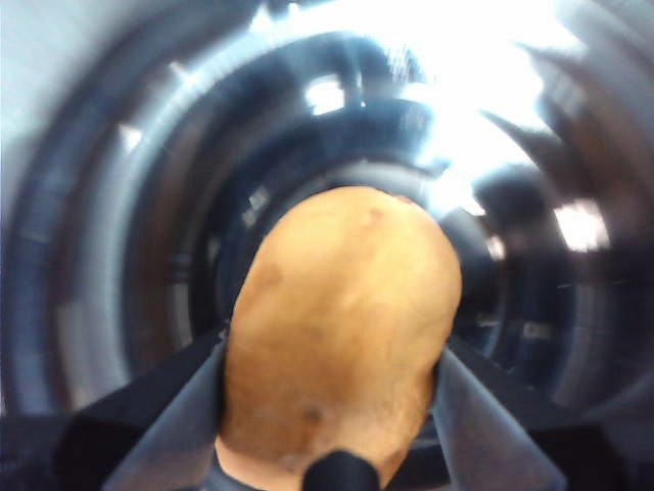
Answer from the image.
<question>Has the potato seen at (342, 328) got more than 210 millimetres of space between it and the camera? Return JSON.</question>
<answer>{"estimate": false}</answer>
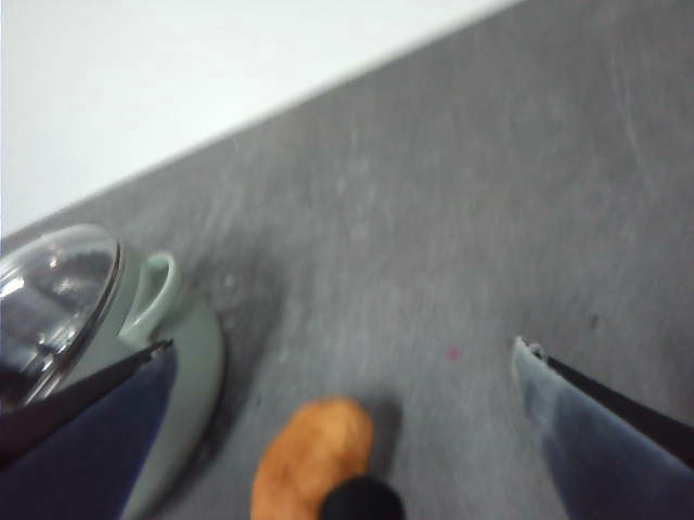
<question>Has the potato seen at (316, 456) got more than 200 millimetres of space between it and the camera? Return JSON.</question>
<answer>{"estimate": true}</answer>
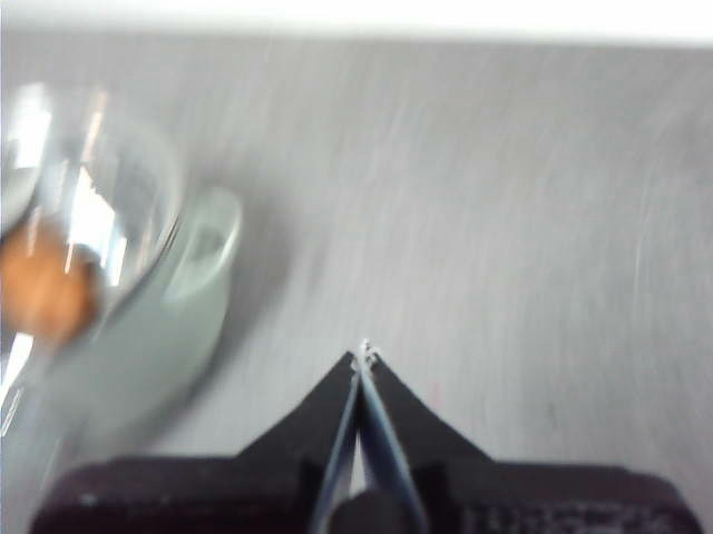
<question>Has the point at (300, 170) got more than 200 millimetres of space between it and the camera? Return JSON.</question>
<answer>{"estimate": true}</answer>
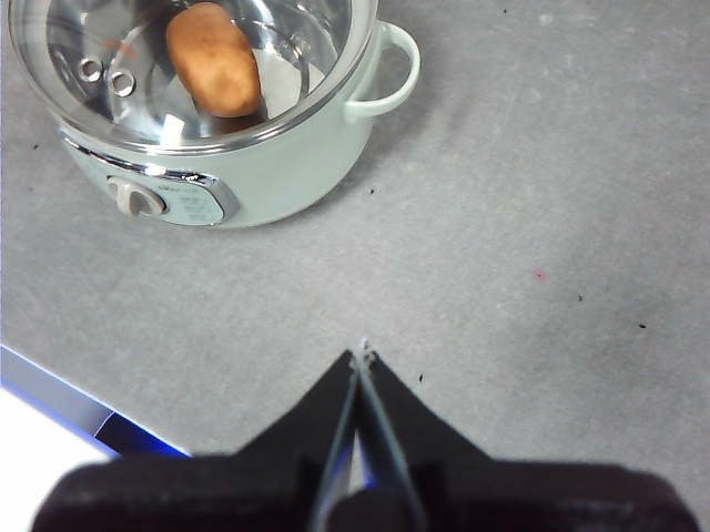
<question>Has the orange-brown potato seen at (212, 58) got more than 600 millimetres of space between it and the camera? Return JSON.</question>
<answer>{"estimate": false}</answer>
